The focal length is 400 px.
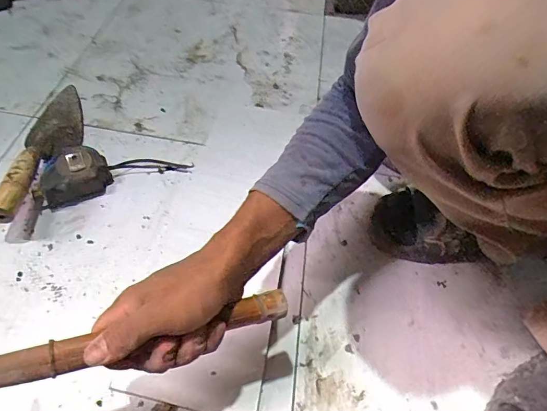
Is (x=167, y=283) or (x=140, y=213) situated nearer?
(x=167, y=283)

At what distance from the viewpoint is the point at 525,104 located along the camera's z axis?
214mm

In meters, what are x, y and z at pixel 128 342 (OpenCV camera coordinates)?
(-0.113, 0.106, 0.313)

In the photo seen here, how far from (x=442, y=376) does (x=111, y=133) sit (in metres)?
0.608

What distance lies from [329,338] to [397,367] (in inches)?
3.27

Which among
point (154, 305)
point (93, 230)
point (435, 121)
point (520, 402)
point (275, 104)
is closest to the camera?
point (435, 121)

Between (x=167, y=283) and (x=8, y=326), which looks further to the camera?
(x=8, y=326)

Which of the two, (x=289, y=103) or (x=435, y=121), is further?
(x=289, y=103)

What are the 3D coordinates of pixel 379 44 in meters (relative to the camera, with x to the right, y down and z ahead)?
(0.065, -0.100, 0.247)

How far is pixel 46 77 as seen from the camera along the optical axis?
820 millimetres

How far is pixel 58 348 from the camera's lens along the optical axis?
319 mm

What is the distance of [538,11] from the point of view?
0.205m

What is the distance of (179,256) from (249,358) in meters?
0.165

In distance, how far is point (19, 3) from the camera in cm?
94.2

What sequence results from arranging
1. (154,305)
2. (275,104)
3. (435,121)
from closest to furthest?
1. (435,121)
2. (154,305)
3. (275,104)

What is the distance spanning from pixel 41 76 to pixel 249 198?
70.7cm

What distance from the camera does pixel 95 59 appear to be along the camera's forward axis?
826 mm

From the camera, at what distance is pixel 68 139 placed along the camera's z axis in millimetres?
675

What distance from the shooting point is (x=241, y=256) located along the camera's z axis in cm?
35.4

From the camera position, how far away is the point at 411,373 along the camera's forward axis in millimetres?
507

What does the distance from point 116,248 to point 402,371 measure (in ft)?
1.301

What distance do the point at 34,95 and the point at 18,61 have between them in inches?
3.70

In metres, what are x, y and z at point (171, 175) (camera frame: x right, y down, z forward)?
(-0.166, -0.050, 0.638)
